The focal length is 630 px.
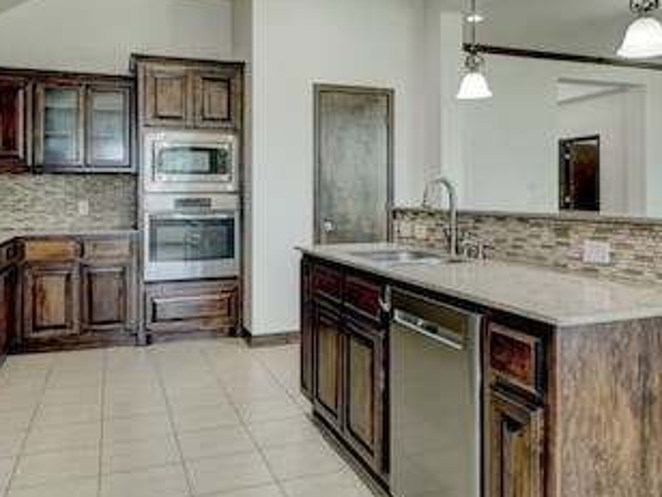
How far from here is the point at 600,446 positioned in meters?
1.63

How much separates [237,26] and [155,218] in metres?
1.89

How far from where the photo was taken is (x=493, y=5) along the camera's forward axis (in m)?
5.65

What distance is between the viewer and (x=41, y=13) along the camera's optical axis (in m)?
5.37

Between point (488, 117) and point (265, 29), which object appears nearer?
point (265, 29)

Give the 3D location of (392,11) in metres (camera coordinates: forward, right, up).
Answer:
(5.34, 0.53, 2.05)

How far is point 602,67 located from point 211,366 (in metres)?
6.29

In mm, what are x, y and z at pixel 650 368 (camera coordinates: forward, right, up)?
(1681, 851, -317)

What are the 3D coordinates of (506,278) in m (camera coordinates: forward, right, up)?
(2.23, 0.62, -0.10)

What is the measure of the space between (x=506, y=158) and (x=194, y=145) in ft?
12.5

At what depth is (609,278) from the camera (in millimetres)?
2167

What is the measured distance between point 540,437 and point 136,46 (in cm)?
516

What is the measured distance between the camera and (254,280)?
5092mm

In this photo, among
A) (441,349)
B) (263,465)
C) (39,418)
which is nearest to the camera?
(441,349)

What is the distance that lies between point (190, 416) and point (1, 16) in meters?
3.86

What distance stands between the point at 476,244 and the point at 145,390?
2297mm

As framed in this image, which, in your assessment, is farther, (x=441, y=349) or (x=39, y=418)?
(x=39, y=418)

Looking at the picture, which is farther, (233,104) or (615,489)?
(233,104)

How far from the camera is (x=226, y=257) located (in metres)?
5.24

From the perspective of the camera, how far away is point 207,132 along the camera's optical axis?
513 cm

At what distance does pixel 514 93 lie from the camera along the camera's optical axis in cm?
737

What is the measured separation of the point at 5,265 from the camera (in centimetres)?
452

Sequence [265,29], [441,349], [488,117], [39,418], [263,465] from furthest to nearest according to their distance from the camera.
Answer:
1. [488,117]
2. [265,29]
3. [39,418]
4. [263,465]
5. [441,349]
